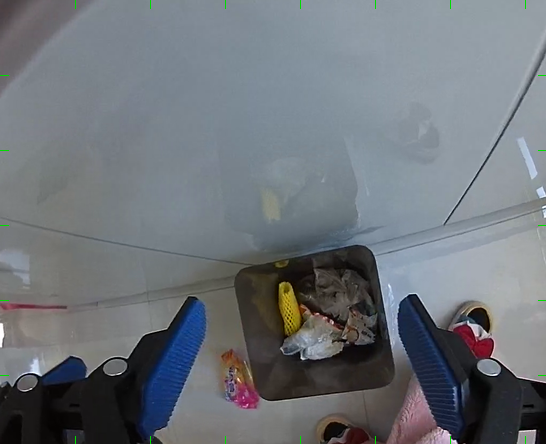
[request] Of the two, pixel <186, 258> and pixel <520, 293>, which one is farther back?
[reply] Pixel <520, 293> sits farther back.
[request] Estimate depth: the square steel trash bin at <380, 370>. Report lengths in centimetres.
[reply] Roughly 42 cm.
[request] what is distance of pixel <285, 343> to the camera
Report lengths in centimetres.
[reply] Around 54 cm.
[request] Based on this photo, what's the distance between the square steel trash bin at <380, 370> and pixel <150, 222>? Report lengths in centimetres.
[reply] Best guess: 36 cm.
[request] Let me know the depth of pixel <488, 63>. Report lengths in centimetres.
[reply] It's 12 cm away.
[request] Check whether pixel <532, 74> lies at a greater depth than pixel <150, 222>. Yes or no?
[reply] no
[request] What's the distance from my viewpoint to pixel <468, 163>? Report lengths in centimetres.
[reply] That's 26 cm.
